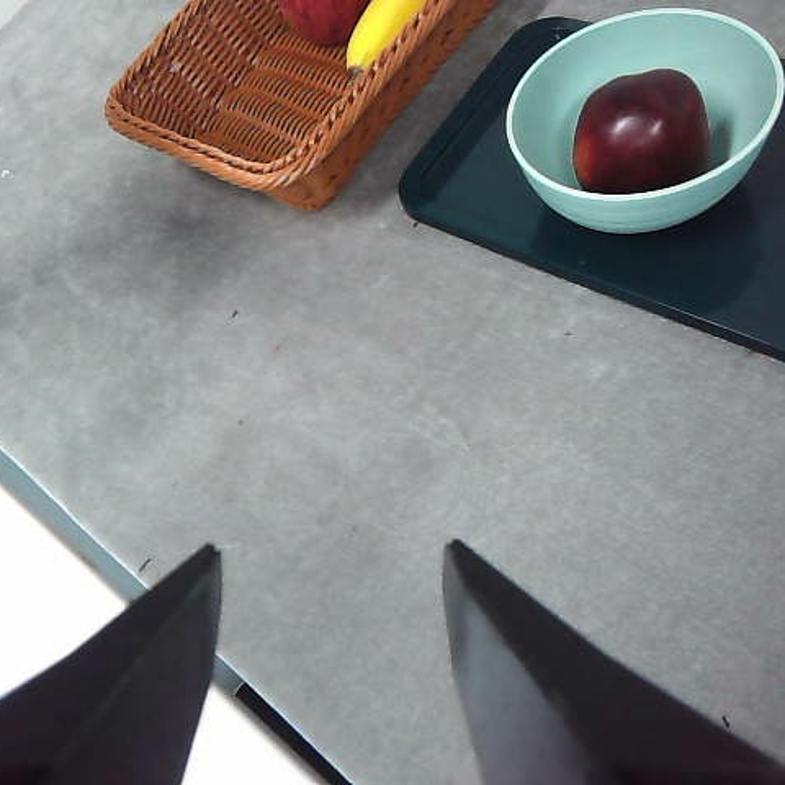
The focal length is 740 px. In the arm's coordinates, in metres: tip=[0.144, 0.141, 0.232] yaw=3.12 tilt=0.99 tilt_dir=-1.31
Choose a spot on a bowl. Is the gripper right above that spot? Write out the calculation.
Bowl: pixel (561, 84)
Spot straight below the gripper: (538, 737)
Offset right in the picture ≈ 0.062 m
Offset up in the picture ≈ 0.304 m
Picture right, in the arm's axes = (cos(yaw), sin(yaw)) = (cos(3.12), sin(3.12)) = (-1.000, 0.022)
Picture up, in the arm's axes = (-sin(yaw), cos(yaw)) = (-0.022, -1.000)
Move = offset right × picture right + offset up × picture up = 0.062 × (-1.000, 0.022) + 0.304 × (-0.022, -1.000) = (-0.069, -0.303) m
Goal = tip + move = (0.144, 0.141) + (-0.069, -0.303) = (0.075, -0.162) m
Distance to move = √((-0.069)² + (-0.303)²) = 0.311 m
Lined up (within 0.02 m)? 0.311 ≥ 0.02, so no
